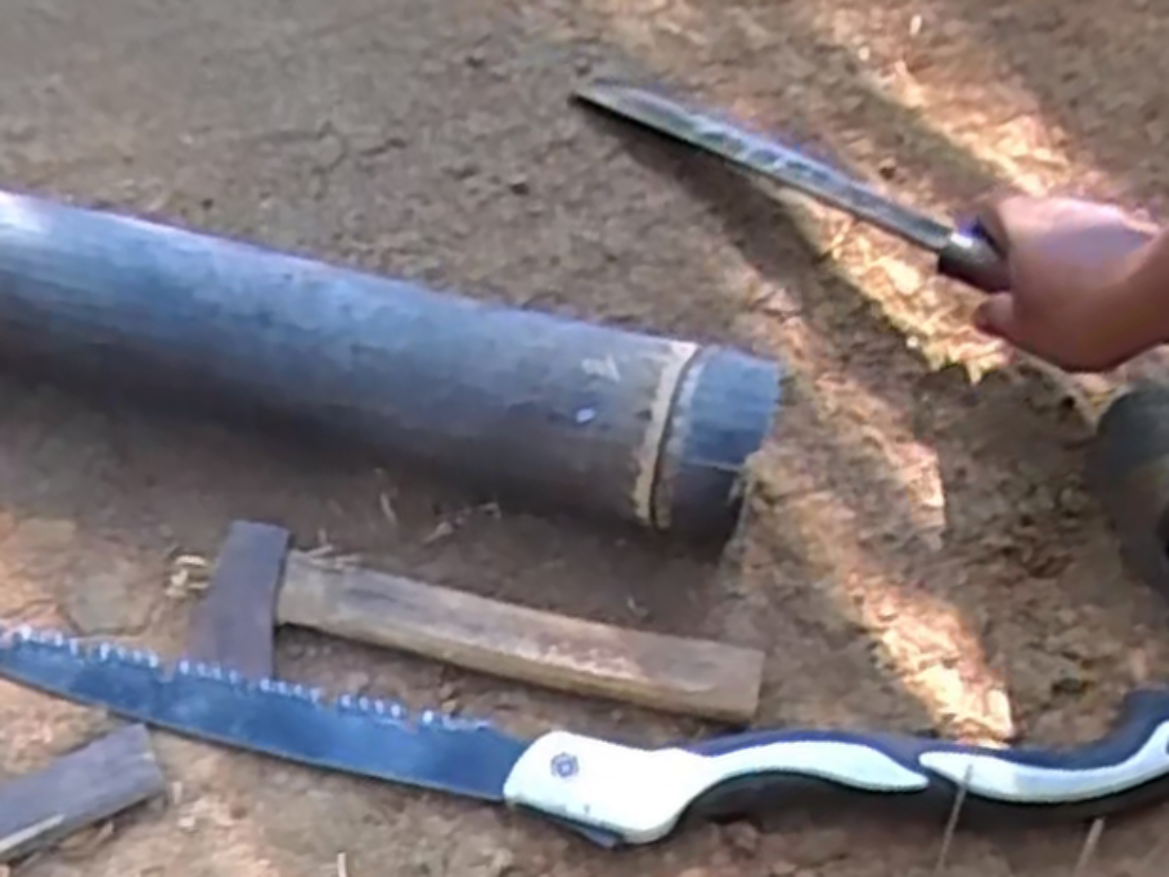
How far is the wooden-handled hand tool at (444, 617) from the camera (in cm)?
68.3
